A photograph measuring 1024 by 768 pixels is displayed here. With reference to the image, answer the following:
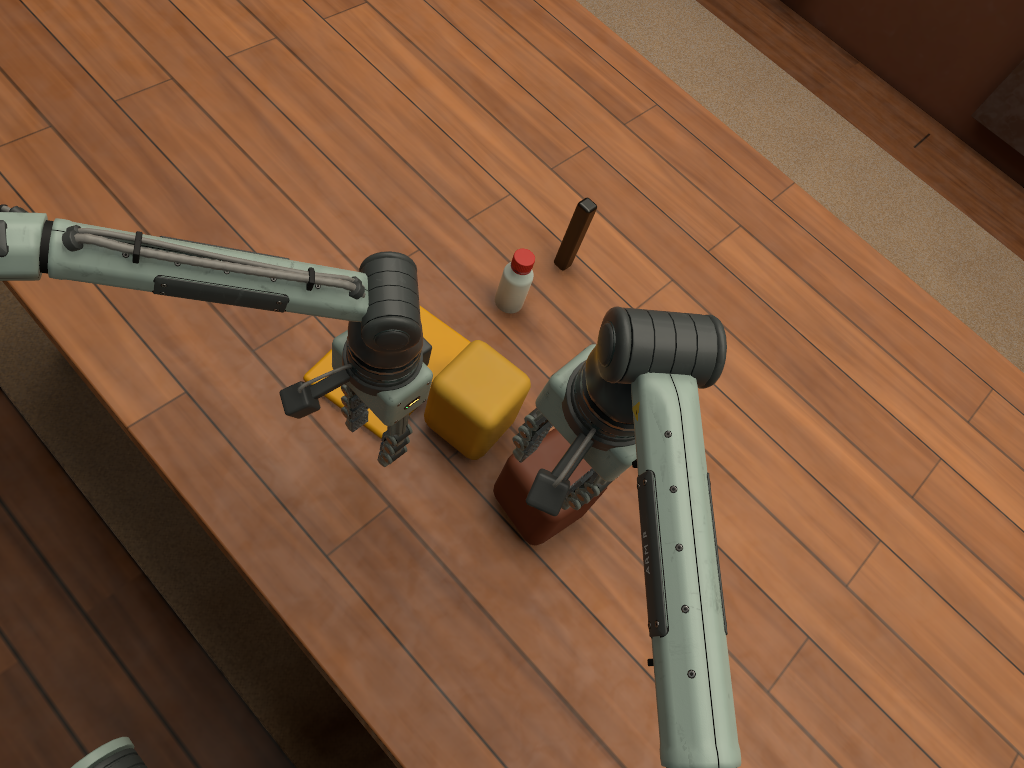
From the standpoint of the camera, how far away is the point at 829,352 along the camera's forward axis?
1.126 metres

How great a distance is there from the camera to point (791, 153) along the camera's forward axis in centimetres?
245.3

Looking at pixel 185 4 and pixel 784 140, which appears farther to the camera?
pixel 784 140

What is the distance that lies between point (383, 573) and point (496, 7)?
3.325ft

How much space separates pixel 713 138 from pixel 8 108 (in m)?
1.056

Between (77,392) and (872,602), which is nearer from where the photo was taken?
(872,602)

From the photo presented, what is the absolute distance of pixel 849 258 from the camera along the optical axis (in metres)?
1.229

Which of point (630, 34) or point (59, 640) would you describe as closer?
point (59, 640)

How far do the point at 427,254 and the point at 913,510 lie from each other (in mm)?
742

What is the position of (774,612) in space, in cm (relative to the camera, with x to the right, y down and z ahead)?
(31.3, 27.3, 91.3)

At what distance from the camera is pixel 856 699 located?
0.883 meters

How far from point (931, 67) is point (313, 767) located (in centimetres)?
284.3

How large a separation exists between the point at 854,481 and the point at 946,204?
1893mm

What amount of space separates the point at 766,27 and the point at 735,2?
0.504 ft

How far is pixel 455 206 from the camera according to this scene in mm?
1110

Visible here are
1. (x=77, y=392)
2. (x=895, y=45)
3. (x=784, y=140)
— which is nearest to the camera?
(x=77, y=392)

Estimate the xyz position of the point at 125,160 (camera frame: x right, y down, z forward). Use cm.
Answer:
(-51.9, -30.0, 102.8)

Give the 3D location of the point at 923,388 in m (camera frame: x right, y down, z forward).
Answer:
(0.608, 0.007, 1.130)

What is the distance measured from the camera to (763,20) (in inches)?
110.59

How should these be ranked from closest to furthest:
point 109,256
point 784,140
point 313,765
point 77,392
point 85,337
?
point 109,256 → point 85,337 → point 313,765 → point 77,392 → point 784,140

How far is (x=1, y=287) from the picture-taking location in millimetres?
1677

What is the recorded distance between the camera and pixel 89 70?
3.570ft

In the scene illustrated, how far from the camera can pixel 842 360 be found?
3.686 ft
